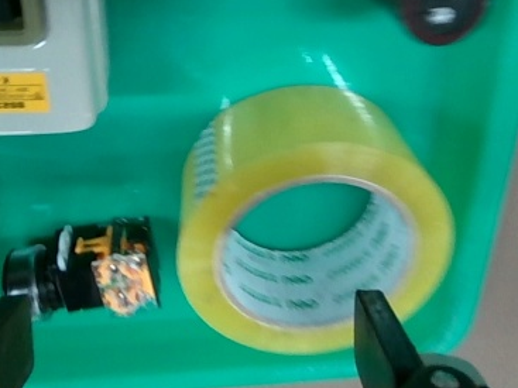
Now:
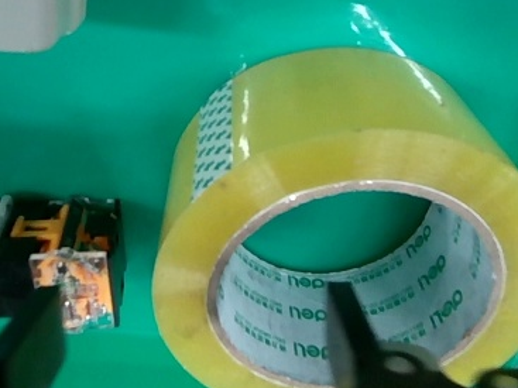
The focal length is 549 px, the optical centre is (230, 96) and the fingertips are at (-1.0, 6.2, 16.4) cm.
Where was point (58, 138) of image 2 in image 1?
[97, 179]
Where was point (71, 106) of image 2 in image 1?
[103, 155]
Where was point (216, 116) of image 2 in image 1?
[205, 148]
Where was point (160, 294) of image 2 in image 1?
[183, 274]
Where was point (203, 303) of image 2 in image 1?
[213, 276]
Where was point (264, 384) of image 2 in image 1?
[268, 330]
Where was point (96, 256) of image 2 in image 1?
[137, 257]
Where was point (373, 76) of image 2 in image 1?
[308, 106]
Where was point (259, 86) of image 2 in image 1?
[232, 123]
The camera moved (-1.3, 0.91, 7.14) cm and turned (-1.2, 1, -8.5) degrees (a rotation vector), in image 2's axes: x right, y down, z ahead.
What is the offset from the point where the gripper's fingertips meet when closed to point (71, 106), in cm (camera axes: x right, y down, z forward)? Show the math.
Match in image 1: (103, 155)
Lens distortion: small
With the camera's turn undone = (103, 155) rotated by (1.2, -1, 8.5) degrees = (87, 124)
Disparity in y = 124 - 106 = 18 px
Pixels from centre = 124 - 96 = 28 px
Depth = (focal length · move down - pixels from centre · move ahead) / disparity = (549 · 0.91 - 28 · 7.14) / 18 = (499.59 - 199.92) / 18 = 299.67 / 18 = 16.6 cm
Right of the camera = (x - centre x) · depth / focal length = (71 - 230) · 16.6 / 549 = -4.8 cm
Down from the camera = (y - centre y) · depth / focal length = (106 - 96) · 16.6 / 549 = 0.3 cm
From the fingertips = (right, down, depth) - fingertips = (-4.8, 0.3, 16.6) - (-1.0, 6.2, 16.4) = (-3.8, -5.9, 0.2) cm
Between the fingers? no
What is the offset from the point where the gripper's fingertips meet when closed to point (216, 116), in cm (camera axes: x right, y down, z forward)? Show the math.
Match in image 1: (205, 148)
Lens distortion: small
With the camera's turn undone = (205, 148) rotated by (1.2, -1, 8.5) degrees = (189, 132)
Disparity in x = 189 - 216 = -27 px
Pixels from centre = 189 - 230 = -41 px
Depth = (focal length · move right - pixels from centre · move ahead) / disparity = (549 · (-1.3) - (-41) · 7.14) / (-27) = (-713.7 - (-292.74)) / (-27) = -420.96 / (-27) = 15.6 cm
Right of the camera = (x - centre x) · depth / focal length = (216 - 230) · 15.6 / 549 = -0.4 cm
Down from the camera = (y - centre y) · depth / focal length = (116 - 96) · 15.6 / 549 = 0.6 cm
From the fingertips = (right, down, depth) - fingertips = (-0.4, 0.6, 15.6) - (-1.0, 6.2, 16.4) = (0.6, -5.6, -0.8) cm
Between the fingers? no
